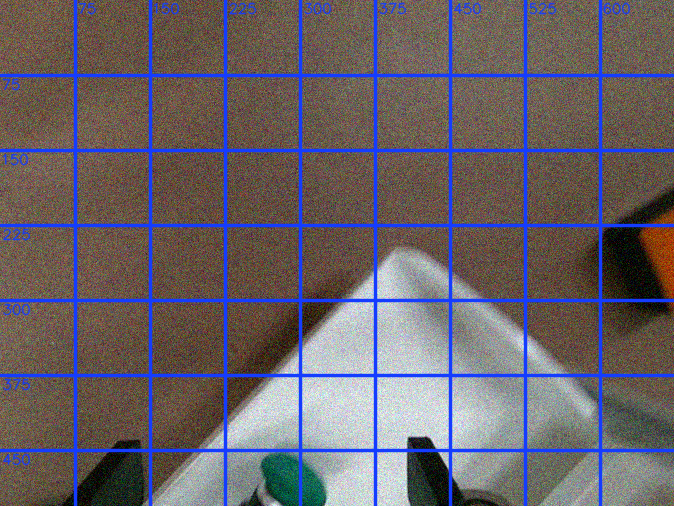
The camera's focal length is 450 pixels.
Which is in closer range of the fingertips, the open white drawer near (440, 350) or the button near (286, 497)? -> button
